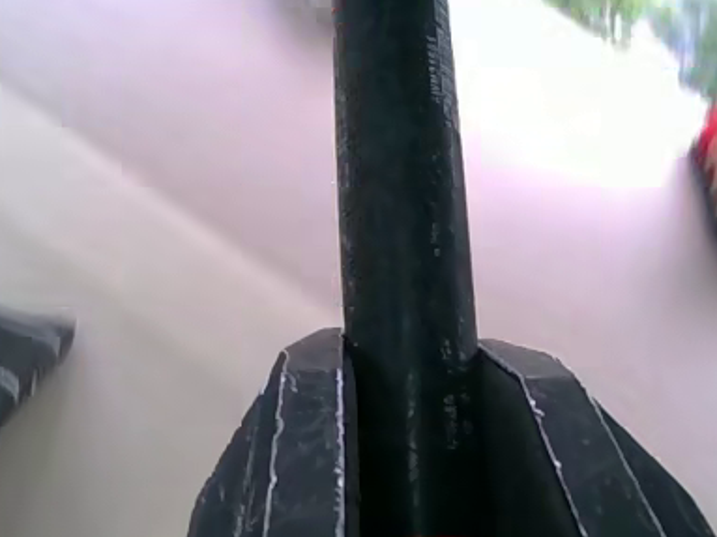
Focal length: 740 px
[request] what depth is point (336, 60) at
[reply] 11.2 centimeters
[request] Estimate the distance between the camera and point (420, 161).
[reply] 9.9 centimeters
[request] Depth reading at point (341, 339)?
[reply] 9.7 centimeters
[request] Which is nearer to the camera, would you say: point (259, 472) or point (420, 141)?
[reply] point (259, 472)
[request] I want to know how far point (450, 94) is from the camera.
[reply] 10.8 centimeters
[request] Camera-to-point (691, 208) range?
[reply] 46.4 centimeters
[request] How long would a straight line from point (420, 141) to point (450, 94) be?
[reply] 1.2 centimeters
